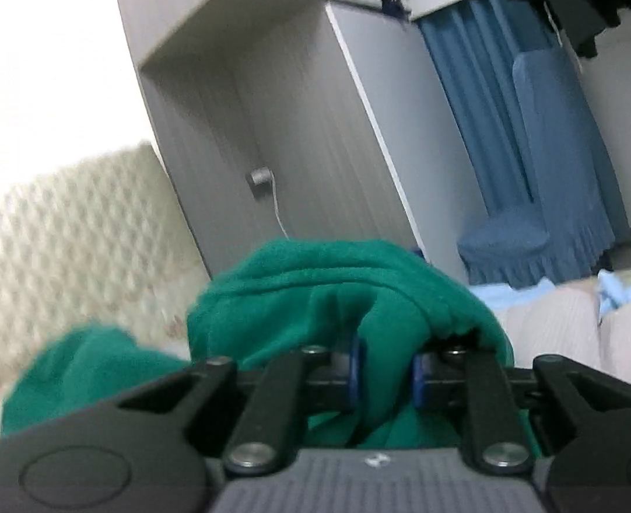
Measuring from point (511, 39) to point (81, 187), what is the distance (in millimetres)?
1889

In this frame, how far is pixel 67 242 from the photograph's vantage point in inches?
37.70

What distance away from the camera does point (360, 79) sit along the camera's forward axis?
4.451 feet

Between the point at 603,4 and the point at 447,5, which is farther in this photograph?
the point at 447,5

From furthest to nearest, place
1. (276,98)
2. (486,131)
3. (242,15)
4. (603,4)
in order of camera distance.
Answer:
(486,131)
(276,98)
(242,15)
(603,4)

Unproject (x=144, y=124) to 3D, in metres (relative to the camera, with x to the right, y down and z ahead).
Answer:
(-0.582, -0.425, 1.322)

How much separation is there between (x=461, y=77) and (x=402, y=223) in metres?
1.050

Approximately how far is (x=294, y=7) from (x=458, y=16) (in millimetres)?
1044

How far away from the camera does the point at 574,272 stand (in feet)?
3.895

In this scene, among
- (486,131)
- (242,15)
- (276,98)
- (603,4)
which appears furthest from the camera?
(486,131)

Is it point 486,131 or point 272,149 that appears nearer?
point 272,149

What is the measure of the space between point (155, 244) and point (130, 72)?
0.636 meters

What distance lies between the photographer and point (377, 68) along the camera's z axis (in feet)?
4.786

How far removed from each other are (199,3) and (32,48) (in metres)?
0.559

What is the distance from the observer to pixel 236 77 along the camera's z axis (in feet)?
5.259

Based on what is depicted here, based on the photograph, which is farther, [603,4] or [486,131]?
[486,131]

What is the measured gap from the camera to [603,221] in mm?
1362

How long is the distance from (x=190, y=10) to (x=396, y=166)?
0.839 m

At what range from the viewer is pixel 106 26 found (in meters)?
1.237

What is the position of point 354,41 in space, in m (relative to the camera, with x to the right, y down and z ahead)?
(0.118, -0.749, 1.376)

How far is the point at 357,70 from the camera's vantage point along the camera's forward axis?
1.351 metres

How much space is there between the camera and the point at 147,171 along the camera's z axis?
1.192 metres

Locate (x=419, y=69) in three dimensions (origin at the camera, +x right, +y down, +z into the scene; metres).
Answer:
(0.457, -0.852, 1.799)
